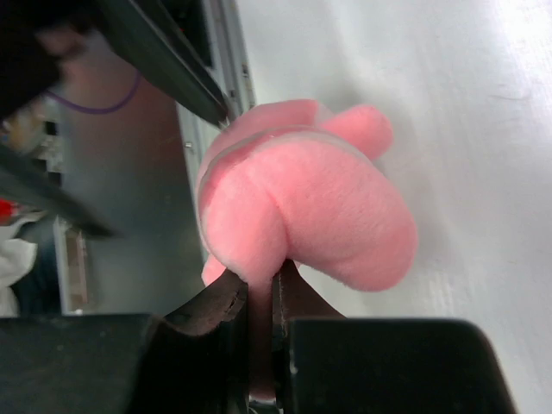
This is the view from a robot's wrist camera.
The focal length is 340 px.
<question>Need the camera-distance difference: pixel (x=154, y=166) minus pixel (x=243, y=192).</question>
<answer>The depth gap between pixel (x=243, y=192) and the farther pixel (x=154, y=166) is 0.395m.</answer>
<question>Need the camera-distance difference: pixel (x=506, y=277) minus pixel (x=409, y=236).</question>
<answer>The depth gap between pixel (x=409, y=236) and the farther pixel (x=506, y=277) is 0.109m.</answer>
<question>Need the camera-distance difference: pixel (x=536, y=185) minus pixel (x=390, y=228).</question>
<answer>The depth gap between pixel (x=390, y=228) and the farther pixel (x=536, y=185) is 0.103m.</answer>
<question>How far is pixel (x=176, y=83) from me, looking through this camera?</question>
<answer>The distance between the camera and pixel (x=176, y=83) comes out to 0.124m.</answer>
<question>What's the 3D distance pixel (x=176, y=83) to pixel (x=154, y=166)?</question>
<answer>The straight-line distance between pixel (x=176, y=83) and pixel (x=154, y=166) is 0.407m.</answer>
